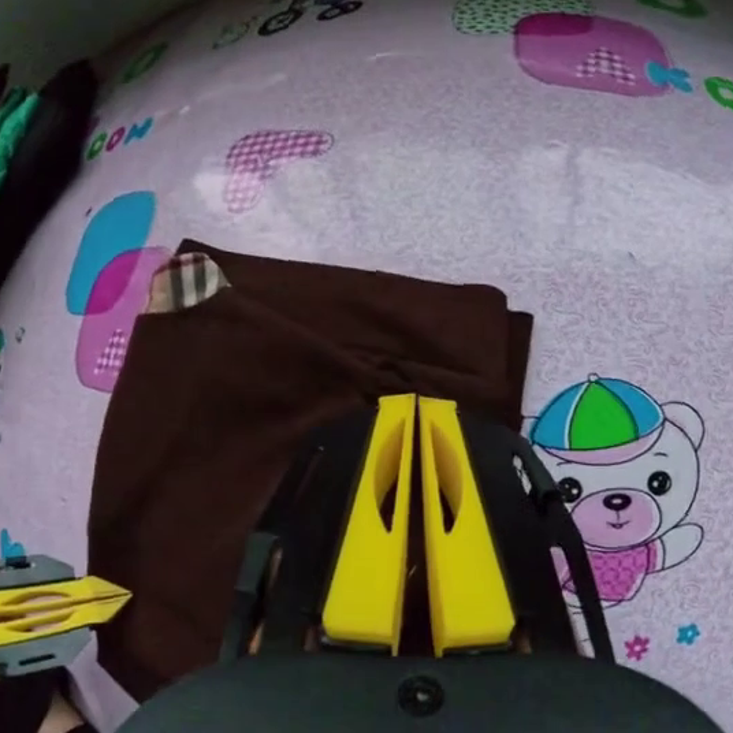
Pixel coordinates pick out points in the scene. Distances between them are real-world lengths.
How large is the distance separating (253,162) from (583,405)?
0.347m

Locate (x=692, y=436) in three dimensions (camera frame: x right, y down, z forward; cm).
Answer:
(19.8, 4.1, 17.6)

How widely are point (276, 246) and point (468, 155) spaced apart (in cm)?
16.5

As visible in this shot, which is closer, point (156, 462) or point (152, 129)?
point (156, 462)

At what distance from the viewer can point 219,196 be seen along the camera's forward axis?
337 mm

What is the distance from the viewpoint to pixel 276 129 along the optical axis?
335mm

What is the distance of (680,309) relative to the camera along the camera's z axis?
0.634ft

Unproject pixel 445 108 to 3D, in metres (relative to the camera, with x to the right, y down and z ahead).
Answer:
(0.059, -0.219, 0.281)

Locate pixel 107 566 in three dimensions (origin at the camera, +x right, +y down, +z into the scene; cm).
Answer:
(-22.8, 16.3, 26.3)

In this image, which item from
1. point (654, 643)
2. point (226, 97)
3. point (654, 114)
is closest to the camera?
point (654, 643)

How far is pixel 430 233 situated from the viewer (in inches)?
10.21

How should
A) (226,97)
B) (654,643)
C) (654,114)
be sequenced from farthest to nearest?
(226,97)
(654,114)
(654,643)

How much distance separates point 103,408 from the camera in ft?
1.097

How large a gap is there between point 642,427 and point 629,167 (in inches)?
7.59

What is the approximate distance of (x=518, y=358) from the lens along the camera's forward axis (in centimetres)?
22.1

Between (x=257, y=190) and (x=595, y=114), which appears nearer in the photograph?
(x=595, y=114)

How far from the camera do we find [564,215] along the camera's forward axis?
0.231m

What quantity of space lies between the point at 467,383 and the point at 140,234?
37.1 centimetres

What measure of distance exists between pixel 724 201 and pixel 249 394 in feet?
1.239

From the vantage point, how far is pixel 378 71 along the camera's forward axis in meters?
0.315

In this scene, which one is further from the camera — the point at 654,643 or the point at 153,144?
the point at 153,144

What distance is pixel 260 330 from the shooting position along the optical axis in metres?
0.260

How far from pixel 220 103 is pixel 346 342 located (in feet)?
1.177
